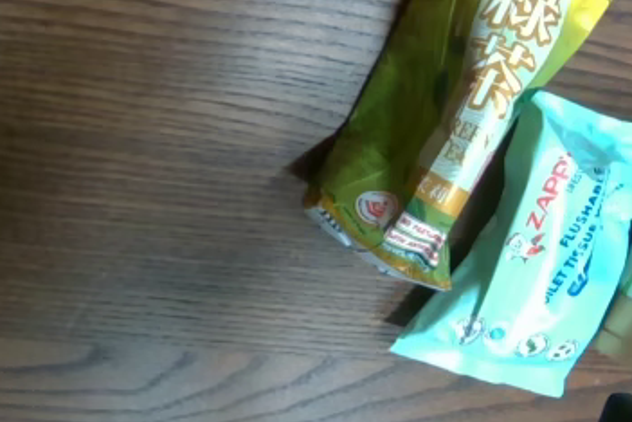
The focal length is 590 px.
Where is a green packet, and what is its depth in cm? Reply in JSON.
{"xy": [505, 330], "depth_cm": 23.0}
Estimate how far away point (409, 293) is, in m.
0.25
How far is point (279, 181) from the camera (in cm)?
23.3
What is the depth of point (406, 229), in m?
0.18
